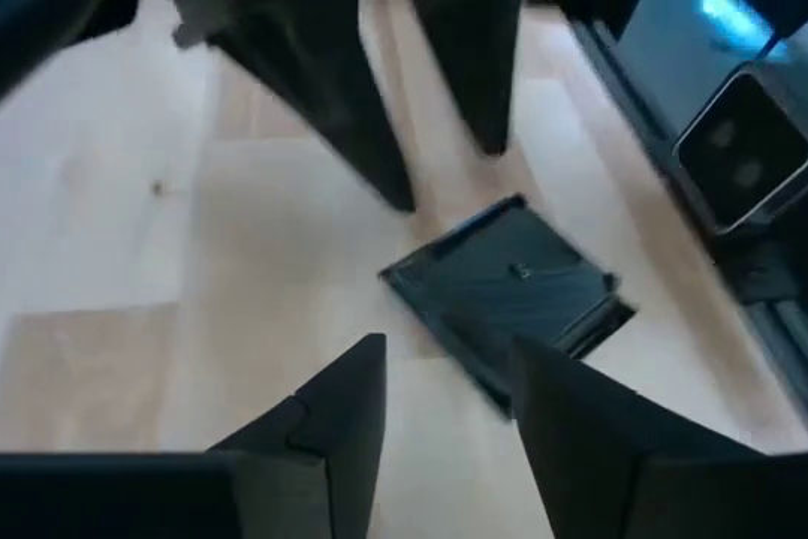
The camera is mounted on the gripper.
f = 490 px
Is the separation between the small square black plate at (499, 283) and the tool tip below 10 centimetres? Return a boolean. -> true
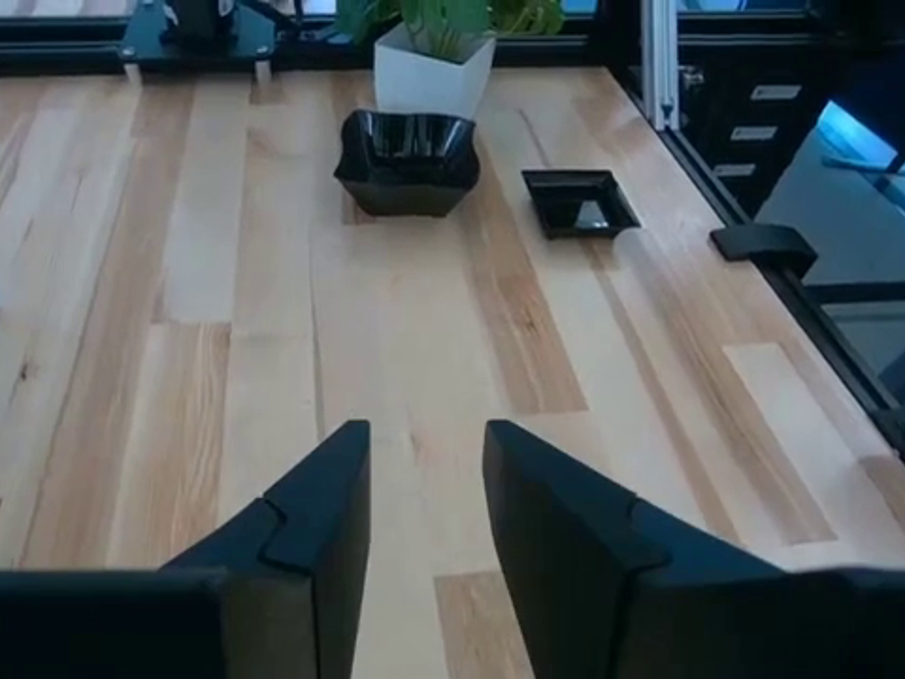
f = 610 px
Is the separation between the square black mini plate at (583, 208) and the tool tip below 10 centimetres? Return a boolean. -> false
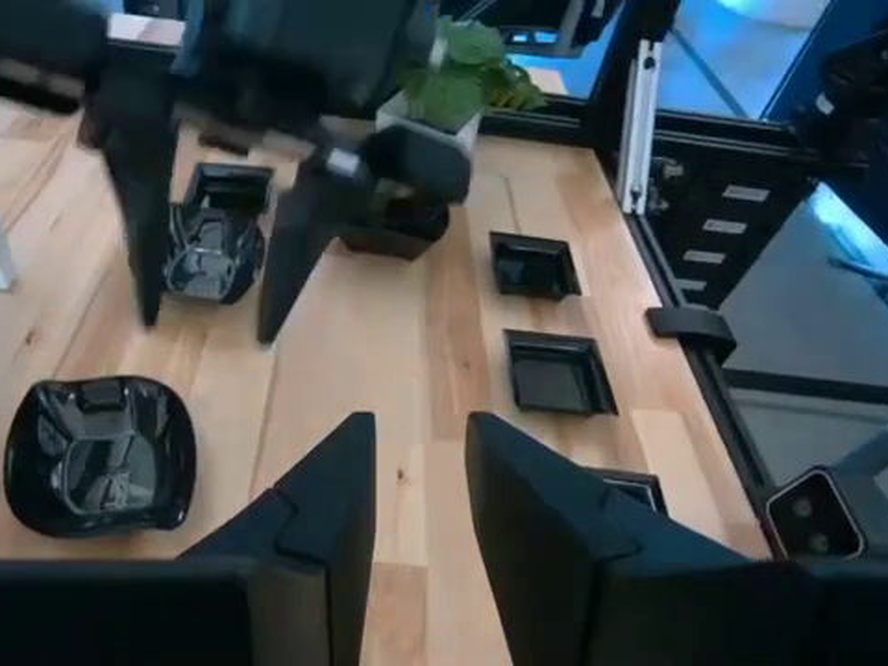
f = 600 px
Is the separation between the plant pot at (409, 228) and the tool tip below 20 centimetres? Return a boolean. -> false
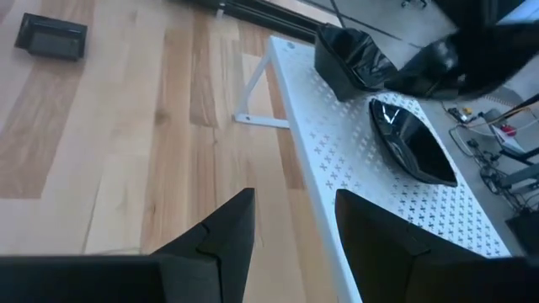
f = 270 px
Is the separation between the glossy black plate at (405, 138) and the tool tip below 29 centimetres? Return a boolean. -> true
